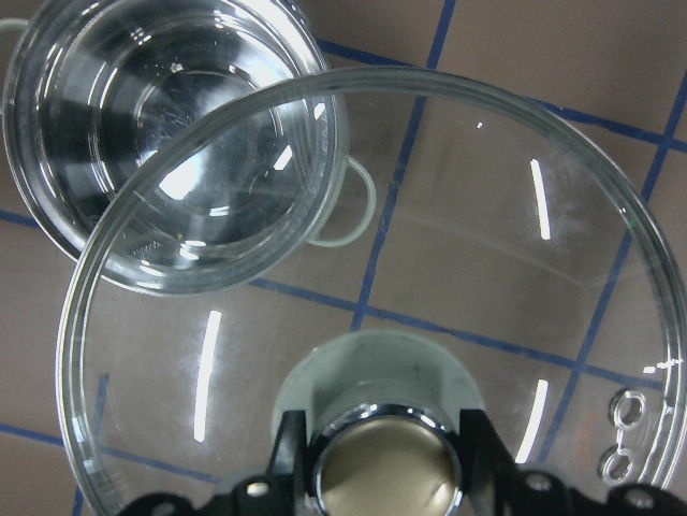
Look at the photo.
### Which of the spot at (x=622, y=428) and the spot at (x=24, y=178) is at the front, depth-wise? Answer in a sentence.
Of the spot at (x=622, y=428) and the spot at (x=24, y=178), nearest the camera position is the spot at (x=622, y=428).

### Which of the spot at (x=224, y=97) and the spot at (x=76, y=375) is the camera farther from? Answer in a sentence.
Checking the spot at (x=224, y=97) against the spot at (x=76, y=375), the farther from the camera turns out to be the spot at (x=224, y=97).

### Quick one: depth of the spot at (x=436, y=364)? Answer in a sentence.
The distance from the camera to the spot at (x=436, y=364) is 163mm.

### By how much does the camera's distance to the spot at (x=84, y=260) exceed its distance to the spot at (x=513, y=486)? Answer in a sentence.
Behind the spot at (x=513, y=486), at a greater camera distance, sits the spot at (x=84, y=260), by 77mm.

